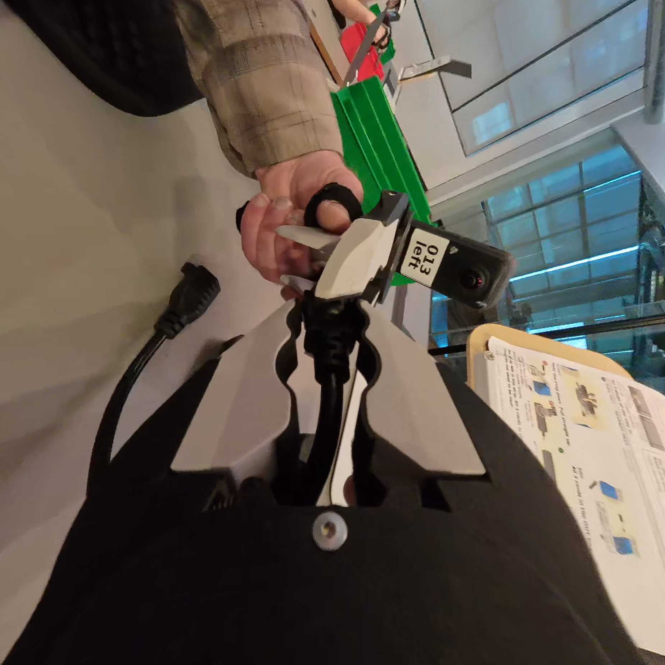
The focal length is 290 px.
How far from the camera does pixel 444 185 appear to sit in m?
4.923

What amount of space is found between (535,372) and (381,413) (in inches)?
15.90

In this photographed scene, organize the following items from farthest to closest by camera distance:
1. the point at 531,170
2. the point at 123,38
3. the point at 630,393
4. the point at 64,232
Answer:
the point at 531,170, the point at 630,393, the point at 123,38, the point at 64,232

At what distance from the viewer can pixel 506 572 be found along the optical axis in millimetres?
46

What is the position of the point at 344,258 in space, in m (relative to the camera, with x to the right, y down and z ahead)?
(0.005, -0.032, 0.125)

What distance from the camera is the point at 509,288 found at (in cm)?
495.0

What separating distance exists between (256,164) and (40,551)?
0.936ft

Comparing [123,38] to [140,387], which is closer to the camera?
[140,387]

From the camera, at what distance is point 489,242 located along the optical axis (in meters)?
4.871

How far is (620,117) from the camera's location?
3621 millimetres

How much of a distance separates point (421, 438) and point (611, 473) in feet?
1.345

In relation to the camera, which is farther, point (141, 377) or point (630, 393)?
point (630, 393)

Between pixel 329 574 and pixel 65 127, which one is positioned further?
pixel 65 127

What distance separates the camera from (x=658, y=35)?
9.429 ft

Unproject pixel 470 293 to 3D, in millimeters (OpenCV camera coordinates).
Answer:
(106, -30, 224)

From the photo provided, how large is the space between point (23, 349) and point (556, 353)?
555 mm

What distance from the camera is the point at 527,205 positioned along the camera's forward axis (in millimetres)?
4663

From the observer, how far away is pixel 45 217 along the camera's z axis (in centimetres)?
18.7

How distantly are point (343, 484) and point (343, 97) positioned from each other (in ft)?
2.002

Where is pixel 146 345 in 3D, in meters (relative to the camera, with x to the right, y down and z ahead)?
(-0.134, 0.010, 0.208)

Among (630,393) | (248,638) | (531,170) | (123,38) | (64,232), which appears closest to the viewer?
(248,638)

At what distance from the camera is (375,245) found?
0.450ft

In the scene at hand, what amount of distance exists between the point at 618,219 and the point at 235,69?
6.000m
